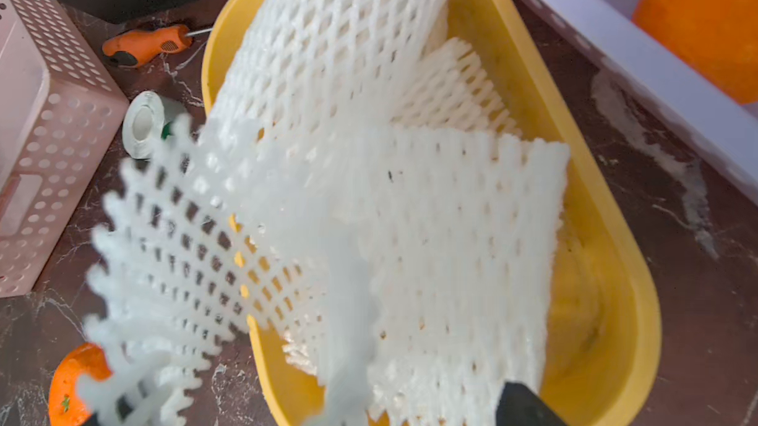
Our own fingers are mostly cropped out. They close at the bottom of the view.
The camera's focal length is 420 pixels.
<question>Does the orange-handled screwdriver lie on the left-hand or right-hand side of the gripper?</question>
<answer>Left</answer>
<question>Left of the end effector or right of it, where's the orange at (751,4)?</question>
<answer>Right</answer>
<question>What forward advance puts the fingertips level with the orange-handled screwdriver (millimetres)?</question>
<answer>314 millimetres</answer>
